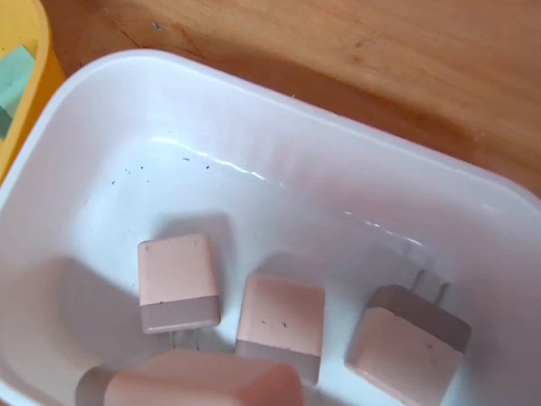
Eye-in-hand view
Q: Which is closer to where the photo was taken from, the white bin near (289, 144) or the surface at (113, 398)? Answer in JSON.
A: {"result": "surface at (113, 398)"}
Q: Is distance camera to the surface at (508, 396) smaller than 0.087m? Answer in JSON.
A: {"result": false}
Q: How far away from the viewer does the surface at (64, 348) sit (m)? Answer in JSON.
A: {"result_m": 0.194}
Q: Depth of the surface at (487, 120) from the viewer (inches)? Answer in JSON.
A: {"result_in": 10.6}
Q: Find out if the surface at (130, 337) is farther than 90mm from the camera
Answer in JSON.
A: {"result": true}
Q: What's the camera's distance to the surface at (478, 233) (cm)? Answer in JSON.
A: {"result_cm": 20.2}
